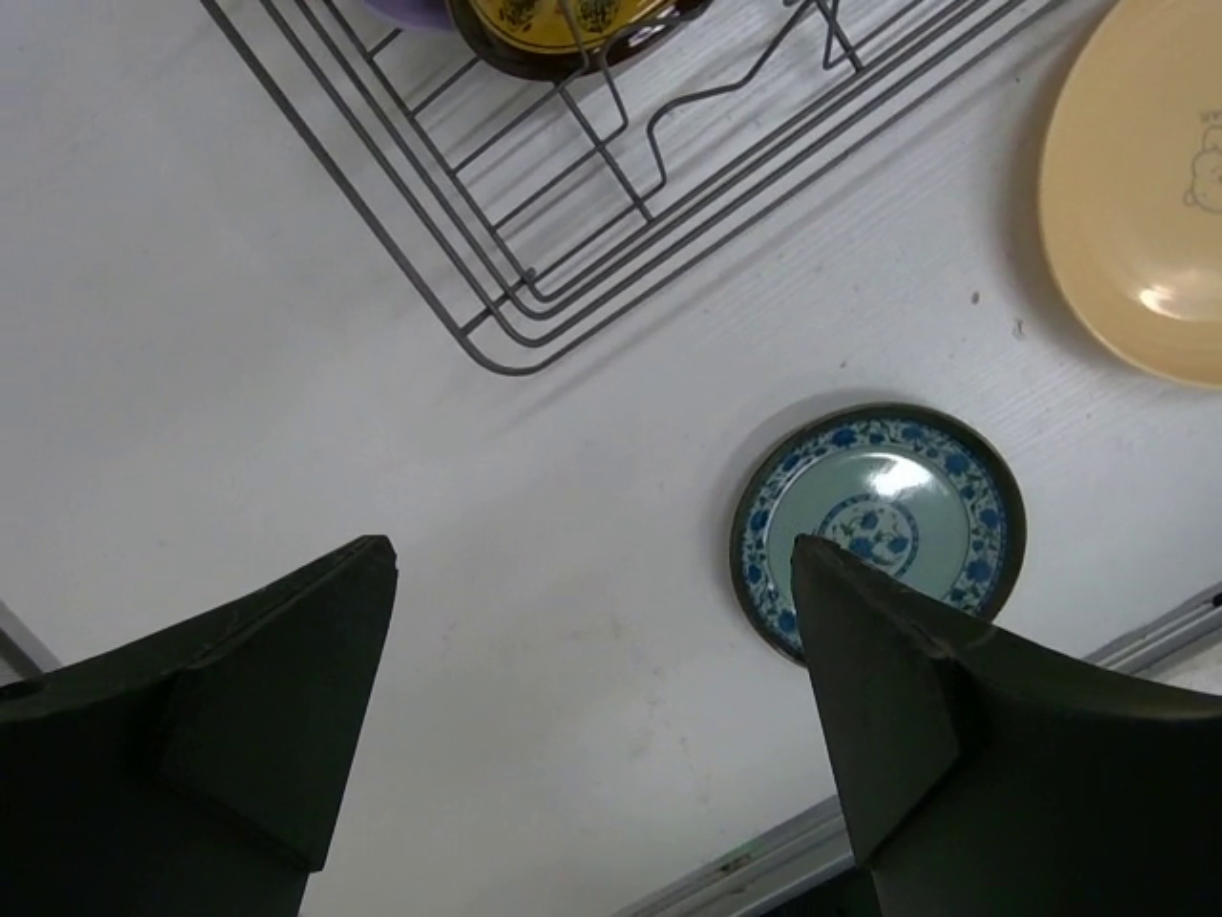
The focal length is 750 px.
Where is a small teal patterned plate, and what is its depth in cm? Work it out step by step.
Position in the image: (892, 482)
Endpoints: (732, 559), (1018, 490)
Apparent size = √((1018 - 732)² + (559 - 490)²) = 294 px
Real size ≈ 14.8 cm
Distance = focal length × real size / apparent size = 750 × 14.8 / 294 = 37.8 cm
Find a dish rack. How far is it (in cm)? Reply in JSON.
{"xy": [537, 209], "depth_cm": 36.0}
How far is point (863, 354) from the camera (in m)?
0.375
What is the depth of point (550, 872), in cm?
46.0
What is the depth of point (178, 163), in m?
0.359
